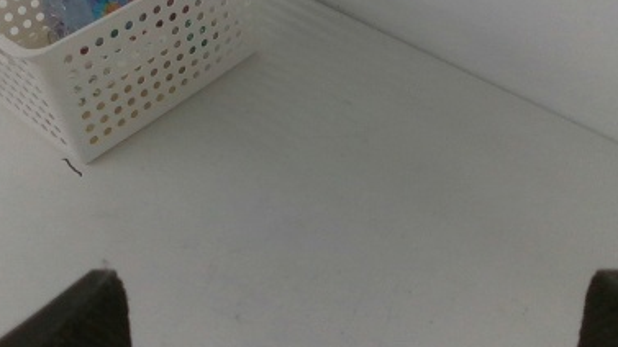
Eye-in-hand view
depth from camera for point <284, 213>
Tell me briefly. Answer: About 66.2 cm from the camera.
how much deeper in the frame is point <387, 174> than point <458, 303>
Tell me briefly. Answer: 9.5 cm farther.
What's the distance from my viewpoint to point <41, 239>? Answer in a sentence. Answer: That's 64.3 cm.
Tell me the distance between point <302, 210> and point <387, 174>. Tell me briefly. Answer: About 9.0 cm.
